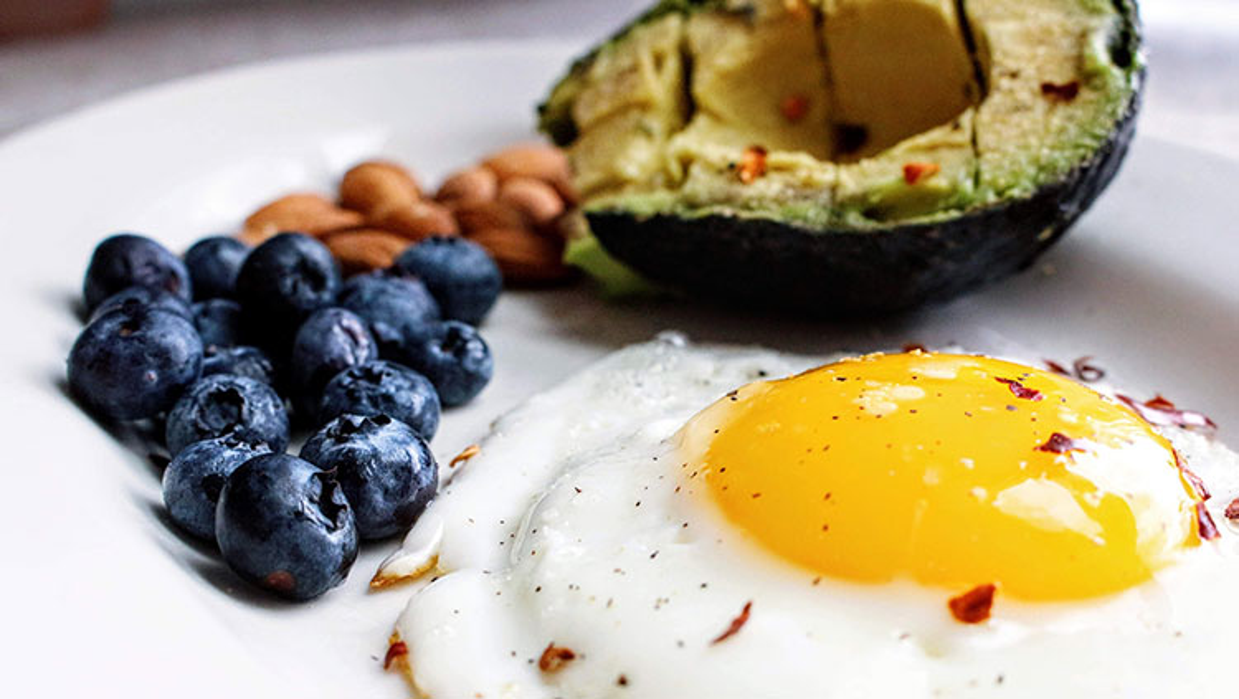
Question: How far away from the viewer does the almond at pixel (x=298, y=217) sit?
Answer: Estimated at 24.3 cm.

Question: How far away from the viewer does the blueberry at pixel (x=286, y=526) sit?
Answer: Estimated at 17.2 cm.

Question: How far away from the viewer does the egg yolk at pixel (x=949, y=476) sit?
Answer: Estimated at 16.4 cm.

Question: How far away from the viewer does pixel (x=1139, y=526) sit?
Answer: Estimated at 16.4 cm.

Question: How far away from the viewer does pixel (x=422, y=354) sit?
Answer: Estimated at 21.0 cm.

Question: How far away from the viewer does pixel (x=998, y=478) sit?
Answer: Estimated at 16.4 cm.

